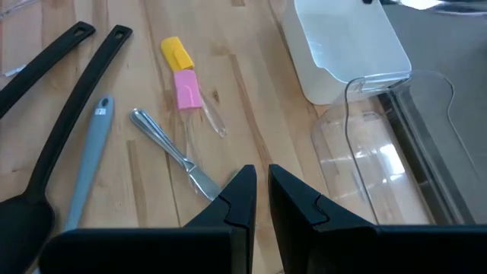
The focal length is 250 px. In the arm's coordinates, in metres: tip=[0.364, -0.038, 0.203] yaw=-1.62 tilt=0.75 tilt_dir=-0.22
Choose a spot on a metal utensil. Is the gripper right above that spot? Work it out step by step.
Metal utensil: pixel (207, 186)
Where the gripper would land: (222, 213)
Offset right in the picture ≈ -0.022 m
Offset up in the picture ≈ 0.033 m
Picture right, in the arm's axes = (cos(yaw), sin(yaw)) = (cos(-1.62), sin(-1.62)) = (-0.049, -0.999)
Picture up, in the arm's axes = (-sin(yaw), cos(yaw)) = (0.999, -0.049)
Move = offset right · picture right + offset up · picture up = -0.022 · (-0.049, -0.999) + 0.033 · (0.999, -0.049) = (0.034, 0.020) m
Goal = tip + move = (0.364, -0.038) + (0.034, 0.020) = (0.398, -0.018) m
Length of the move = √(0.034² + 0.020²) = 0.039 m
Lined up (within 0.02 m)? 0.039 ≥ 0.02, so no
